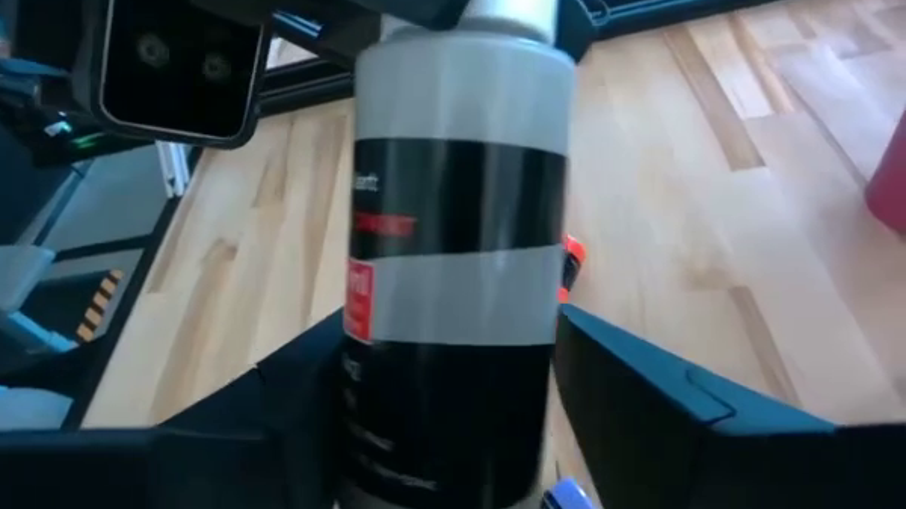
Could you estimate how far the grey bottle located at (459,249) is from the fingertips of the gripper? roughly 4.3cm
